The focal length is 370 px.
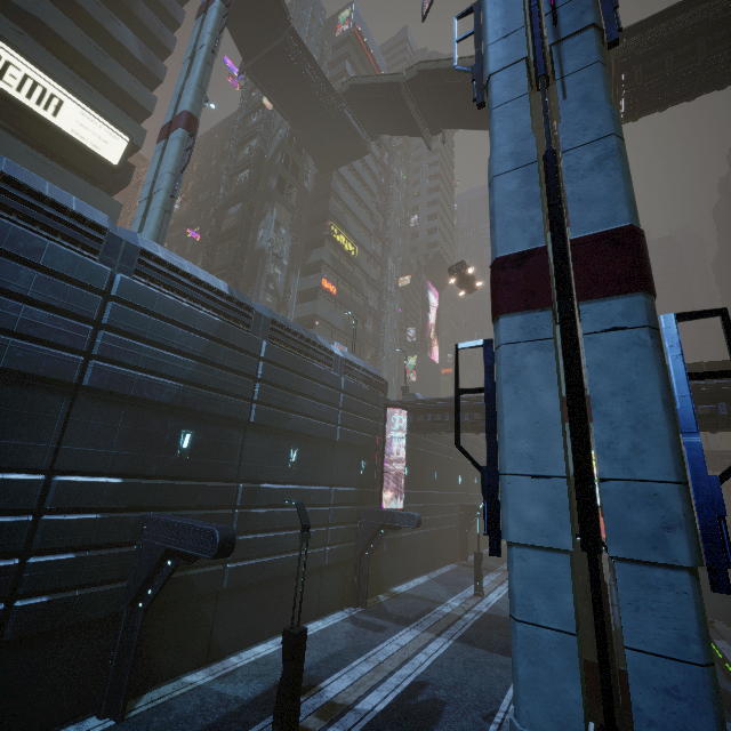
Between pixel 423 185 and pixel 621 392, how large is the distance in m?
73.3

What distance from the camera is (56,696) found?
359 inches

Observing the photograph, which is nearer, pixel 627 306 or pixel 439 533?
pixel 627 306

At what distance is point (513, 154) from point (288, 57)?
31836mm

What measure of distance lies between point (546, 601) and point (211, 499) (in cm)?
1159

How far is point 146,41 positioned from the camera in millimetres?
26156

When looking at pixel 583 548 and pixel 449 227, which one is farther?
pixel 449 227

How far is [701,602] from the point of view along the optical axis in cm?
404

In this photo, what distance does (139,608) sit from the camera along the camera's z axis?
33.4 feet

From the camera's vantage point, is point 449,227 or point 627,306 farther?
point 449,227

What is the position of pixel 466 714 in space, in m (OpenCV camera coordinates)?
(2.99, 10.34, 10.83)

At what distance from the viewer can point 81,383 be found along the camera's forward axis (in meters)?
10.2

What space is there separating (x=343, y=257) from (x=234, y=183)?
13591 mm

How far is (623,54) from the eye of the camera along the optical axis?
1984 cm

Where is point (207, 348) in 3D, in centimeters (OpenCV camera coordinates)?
(-585, -61, 1352)

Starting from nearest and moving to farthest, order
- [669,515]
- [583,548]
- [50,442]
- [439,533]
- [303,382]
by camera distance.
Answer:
[669,515] → [583,548] → [50,442] → [303,382] → [439,533]

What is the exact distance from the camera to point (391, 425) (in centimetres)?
2522

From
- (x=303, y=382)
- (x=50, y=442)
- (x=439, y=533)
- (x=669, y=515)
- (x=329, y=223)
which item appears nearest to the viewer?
(x=669, y=515)

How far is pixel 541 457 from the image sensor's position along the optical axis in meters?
5.12

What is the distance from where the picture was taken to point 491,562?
111 feet

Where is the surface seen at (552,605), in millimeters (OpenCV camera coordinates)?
(2359, 3037, 4617)

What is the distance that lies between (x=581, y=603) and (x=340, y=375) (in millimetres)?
14639

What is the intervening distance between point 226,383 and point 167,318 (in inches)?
125
